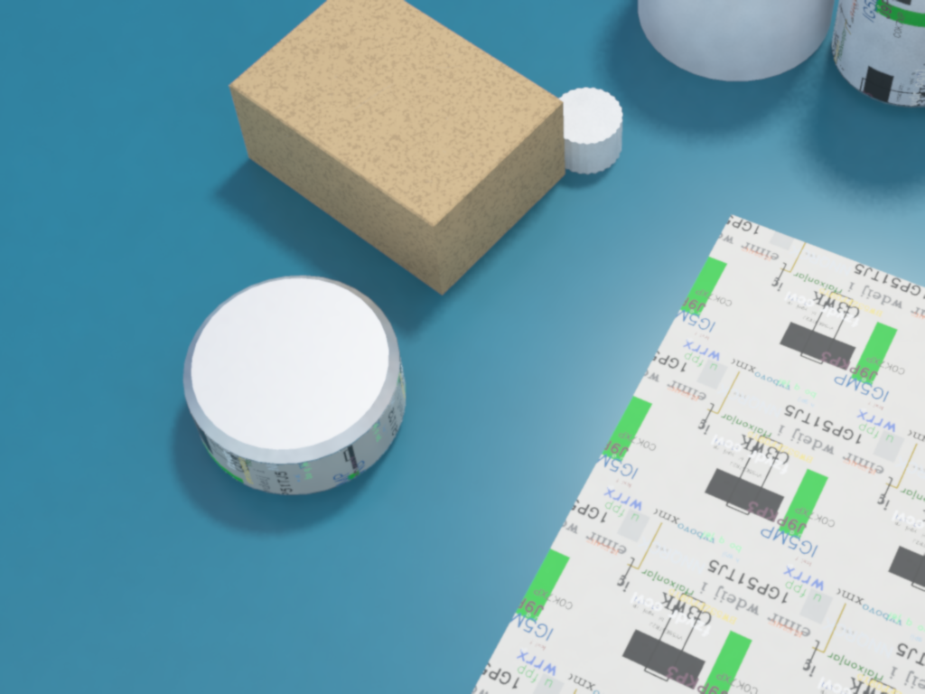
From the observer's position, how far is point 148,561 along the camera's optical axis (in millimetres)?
669

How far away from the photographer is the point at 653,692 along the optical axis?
2.065ft

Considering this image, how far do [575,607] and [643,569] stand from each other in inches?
1.18

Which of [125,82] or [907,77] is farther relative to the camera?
[125,82]

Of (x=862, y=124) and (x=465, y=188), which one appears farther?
(x=862, y=124)

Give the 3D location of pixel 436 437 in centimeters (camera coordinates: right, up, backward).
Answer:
(-1.0, -3.6, -69.0)

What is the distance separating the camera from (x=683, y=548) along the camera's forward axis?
658 millimetres

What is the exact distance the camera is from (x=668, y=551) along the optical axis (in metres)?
0.658

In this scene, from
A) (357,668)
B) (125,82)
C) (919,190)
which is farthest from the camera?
(125,82)

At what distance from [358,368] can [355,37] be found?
0.154 m

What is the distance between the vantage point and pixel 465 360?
707 millimetres

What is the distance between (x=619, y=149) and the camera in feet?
2.466

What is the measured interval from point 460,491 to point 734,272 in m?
0.151

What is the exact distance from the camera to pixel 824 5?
755mm

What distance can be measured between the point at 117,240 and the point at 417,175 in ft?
0.474

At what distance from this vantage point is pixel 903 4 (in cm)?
70.4

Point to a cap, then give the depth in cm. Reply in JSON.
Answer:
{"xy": [591, 130], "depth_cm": 73.7}

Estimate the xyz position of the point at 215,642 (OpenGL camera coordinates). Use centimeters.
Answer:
(-9.3, -11.1, -65.0)
